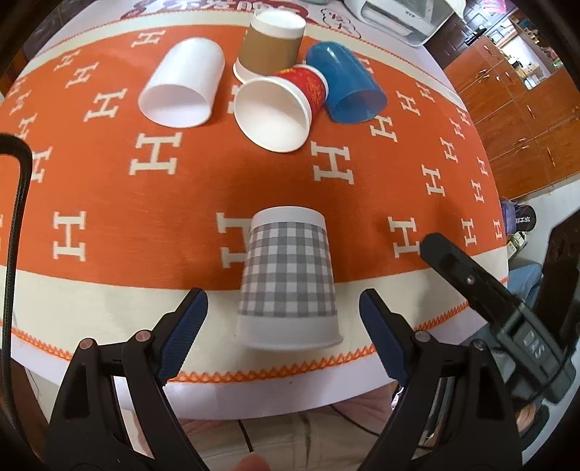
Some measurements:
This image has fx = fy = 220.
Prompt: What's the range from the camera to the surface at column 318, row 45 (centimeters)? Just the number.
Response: 21.0

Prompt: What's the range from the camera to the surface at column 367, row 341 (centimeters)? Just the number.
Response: 19.8

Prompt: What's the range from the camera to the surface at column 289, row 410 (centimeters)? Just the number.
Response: 16.2

